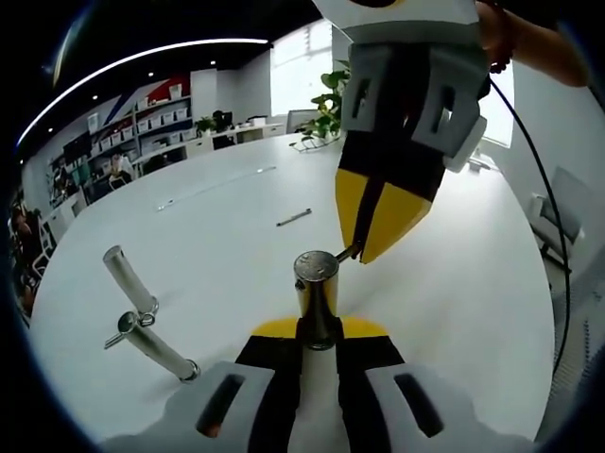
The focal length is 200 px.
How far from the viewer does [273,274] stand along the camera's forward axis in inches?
6.71

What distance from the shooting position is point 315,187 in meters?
0.34

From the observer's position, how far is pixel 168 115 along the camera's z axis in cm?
316.3

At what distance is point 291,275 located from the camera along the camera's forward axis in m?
0.17

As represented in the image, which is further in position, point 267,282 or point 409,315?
point 267,282

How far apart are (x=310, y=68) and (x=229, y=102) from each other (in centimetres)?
273.7

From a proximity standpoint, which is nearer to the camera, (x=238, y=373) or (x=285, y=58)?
(x=238, y=373)

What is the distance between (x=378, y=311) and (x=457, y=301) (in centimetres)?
7.3

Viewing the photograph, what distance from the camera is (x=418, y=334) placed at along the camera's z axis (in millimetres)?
114

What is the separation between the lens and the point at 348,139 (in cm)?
9.8

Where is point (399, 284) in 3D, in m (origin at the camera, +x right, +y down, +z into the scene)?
(0.071, 0.046, 0.155)

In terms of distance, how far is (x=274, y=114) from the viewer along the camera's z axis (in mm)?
3738

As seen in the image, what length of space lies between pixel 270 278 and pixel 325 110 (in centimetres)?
70.1

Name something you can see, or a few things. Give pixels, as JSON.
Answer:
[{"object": "long ceiling light", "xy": [185, 44]}, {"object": "seated person", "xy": [118, 170]}]

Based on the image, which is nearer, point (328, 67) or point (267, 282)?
point (267, 282)

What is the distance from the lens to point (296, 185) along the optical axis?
0.35 metres

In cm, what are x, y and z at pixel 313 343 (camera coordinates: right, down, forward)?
(-0.1, 6.9, 10.8)

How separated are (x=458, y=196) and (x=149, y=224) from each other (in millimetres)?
571
